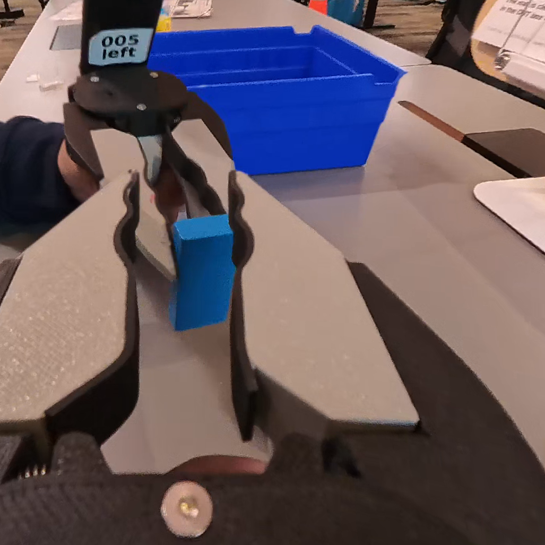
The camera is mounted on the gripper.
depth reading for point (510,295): 35.0 centimeters.
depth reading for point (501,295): 34.9 centimeters.
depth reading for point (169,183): 27.0 centimeters.
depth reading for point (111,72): 25.4 centimeters.
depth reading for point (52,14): 102.2 centimeters.
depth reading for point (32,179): 30.5 centimeters.
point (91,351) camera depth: 7.1 centimeters.
